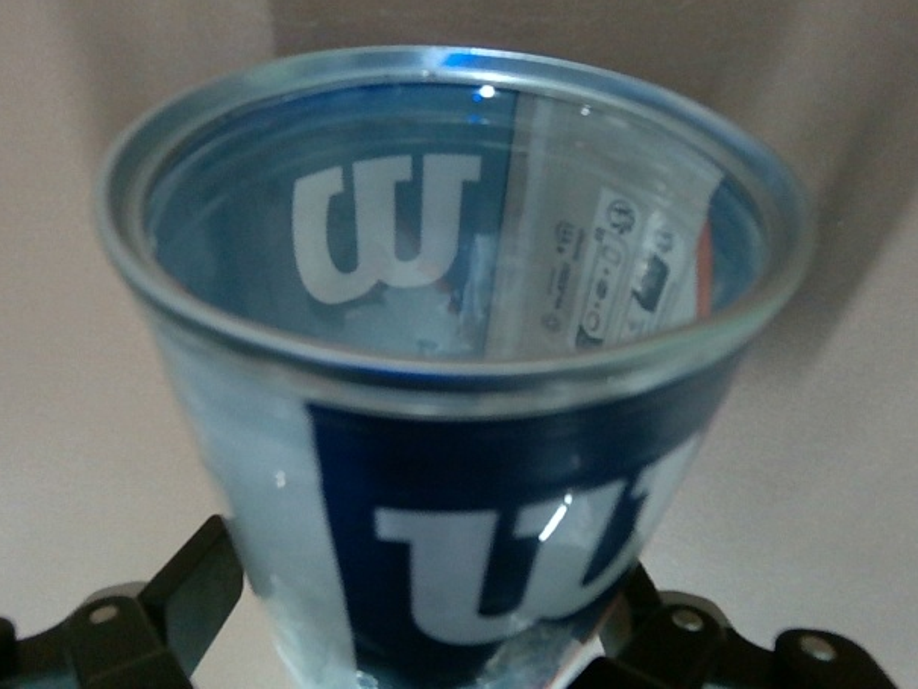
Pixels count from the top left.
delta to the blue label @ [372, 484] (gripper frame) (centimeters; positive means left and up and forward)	[+0.1, +4.8, -7.9]
